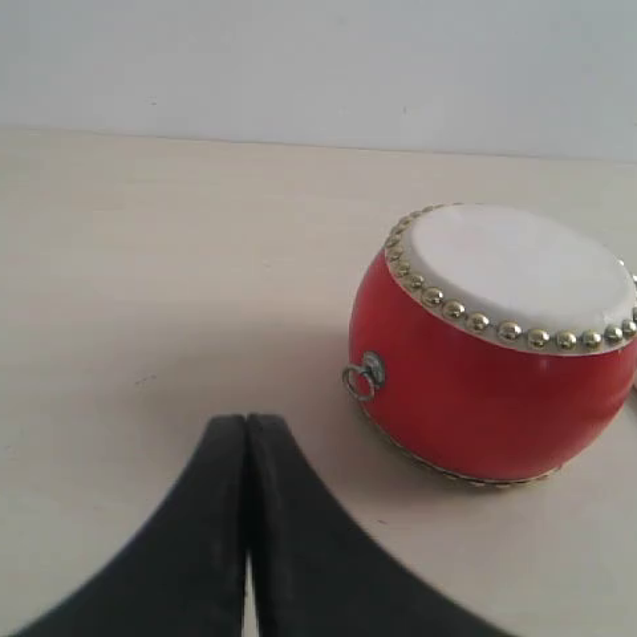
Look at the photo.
By how much, and which way, is the drum near 494,345 off to the side of the gripper (cm)? Return JSON. Count right as positive.
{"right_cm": 10.7}
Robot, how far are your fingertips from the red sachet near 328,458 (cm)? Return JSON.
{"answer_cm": null}
